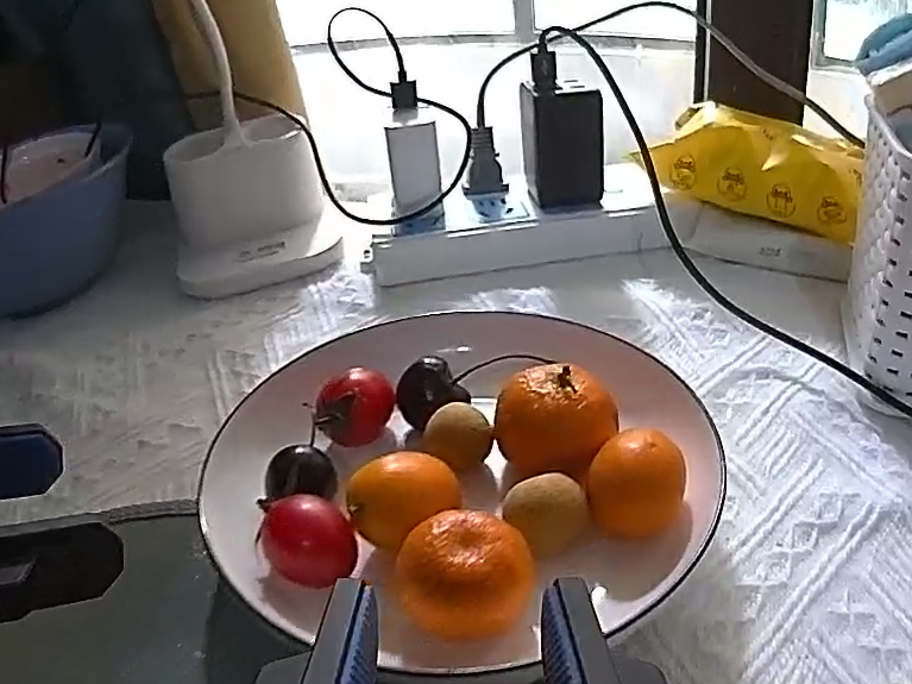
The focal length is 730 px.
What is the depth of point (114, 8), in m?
0.40
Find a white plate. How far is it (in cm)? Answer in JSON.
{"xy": [629, 576], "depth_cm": 21.9}
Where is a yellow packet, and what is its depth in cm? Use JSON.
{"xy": [767, 168], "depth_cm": 34.4}
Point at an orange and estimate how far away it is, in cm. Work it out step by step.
Location: (464, 571)
Edge pixels: (396, 574), (534, 574)
Size in pixels = 534 - 396 = 138 px
Real size: about 3.9 cm
Distance = focal length * real size / size in pixels = 730 * 3.9 / 138 = 20.6 cm
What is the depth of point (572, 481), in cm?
23.0
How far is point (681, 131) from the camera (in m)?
0.38
